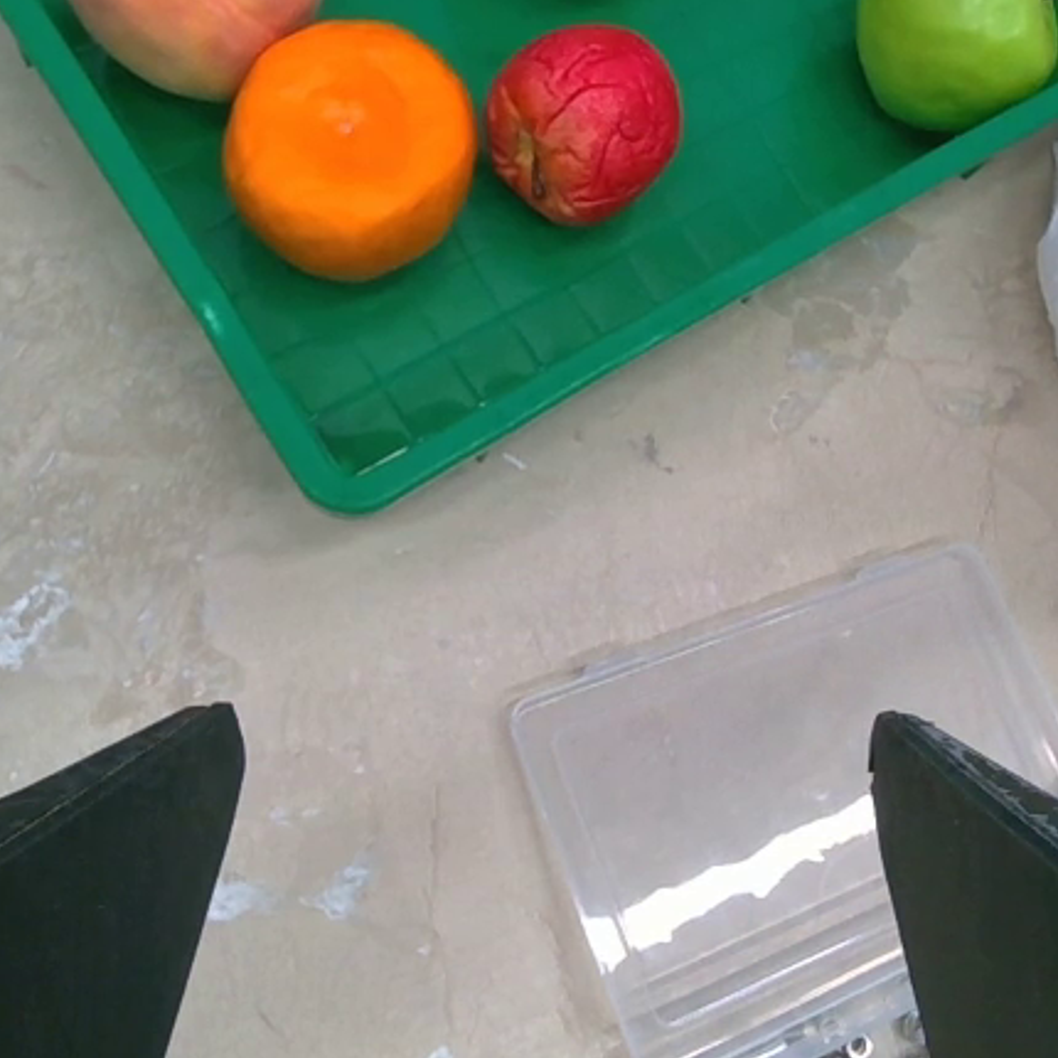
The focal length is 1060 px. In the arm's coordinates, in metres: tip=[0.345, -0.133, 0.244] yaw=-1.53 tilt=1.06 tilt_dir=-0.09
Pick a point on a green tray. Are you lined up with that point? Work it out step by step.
Green tray: pixel (397, 367)
Where the gripper would land, going straight down: (419, 760)
Gap right in the image ≈ -0.014 m
Gap up in the image ≈ 0.139 m
Image right, in the arm's axes = (cos(yaw), sin(yaw)) = (cos(-1.53), sin(-1.53)) = (0.041, -0.999)
Image up, in the arm's axes = (-sin(yaw), cos(yaw)) = (0.999, 0.041)
Move = gap right × image right + gap up × image up = -0.014 × (0.041, -0.999) + 0.139 × (0.999, 0.041) = (0.138, 0.020) m
Target = tip + move = (0.345, -0.133) + (0.138, 0.020) = (0.483, -0.113) m
Length of the move = √(0.138² + 0.020²) = 0.139 m
Lined up (within 0.02 m)? 0.139 ≥ 0.02, so no
